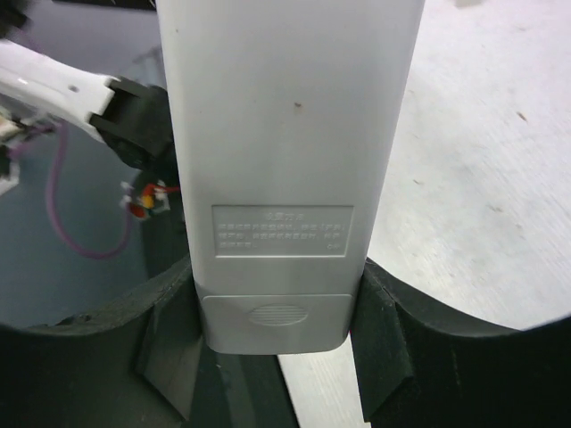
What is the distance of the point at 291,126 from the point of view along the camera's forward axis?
8.3cm

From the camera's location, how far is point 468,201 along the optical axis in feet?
1.182

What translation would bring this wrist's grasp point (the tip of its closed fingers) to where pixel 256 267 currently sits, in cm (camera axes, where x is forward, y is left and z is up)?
(-4.2, 0.5, 0.2)

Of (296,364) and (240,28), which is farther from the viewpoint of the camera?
(296,364)

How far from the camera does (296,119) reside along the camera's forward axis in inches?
3.22

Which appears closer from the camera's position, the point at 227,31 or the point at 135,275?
the point at 227,31

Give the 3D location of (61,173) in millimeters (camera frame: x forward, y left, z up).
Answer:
(609, 390, 69)

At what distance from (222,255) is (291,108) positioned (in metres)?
0.048

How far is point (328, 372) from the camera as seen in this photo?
344 millimetres

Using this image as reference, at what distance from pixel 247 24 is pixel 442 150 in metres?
0.371

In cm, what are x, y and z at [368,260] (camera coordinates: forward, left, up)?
(12.6, -3.0, -1.7)

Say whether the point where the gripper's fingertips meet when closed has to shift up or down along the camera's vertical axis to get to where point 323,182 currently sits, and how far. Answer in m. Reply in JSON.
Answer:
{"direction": "up", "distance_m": 0.027}

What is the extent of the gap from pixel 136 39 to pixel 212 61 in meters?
0.669

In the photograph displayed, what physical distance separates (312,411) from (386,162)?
1.043 feet

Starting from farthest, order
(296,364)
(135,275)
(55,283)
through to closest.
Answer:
(55,283)
(135,275)
(296,364)

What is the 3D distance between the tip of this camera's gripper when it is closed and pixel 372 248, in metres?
0.248

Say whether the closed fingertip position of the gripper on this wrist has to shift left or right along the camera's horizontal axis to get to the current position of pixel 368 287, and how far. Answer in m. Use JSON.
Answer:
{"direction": "right", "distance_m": 0.028}

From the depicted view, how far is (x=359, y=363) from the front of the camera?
0.117 metres

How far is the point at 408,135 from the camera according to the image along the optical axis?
0.412 meters

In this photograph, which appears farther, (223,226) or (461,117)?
(461,117)

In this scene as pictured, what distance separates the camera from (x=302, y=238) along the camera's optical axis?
0.332 ft

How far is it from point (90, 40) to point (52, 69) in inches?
11.23

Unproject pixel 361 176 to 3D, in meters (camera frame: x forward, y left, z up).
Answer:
(0.091, -0.020, 0.010)

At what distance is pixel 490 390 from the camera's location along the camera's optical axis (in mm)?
50

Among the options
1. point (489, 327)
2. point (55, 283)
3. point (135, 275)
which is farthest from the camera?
point (55, 283)

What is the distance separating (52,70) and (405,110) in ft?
1.319

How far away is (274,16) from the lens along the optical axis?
0.070 metres
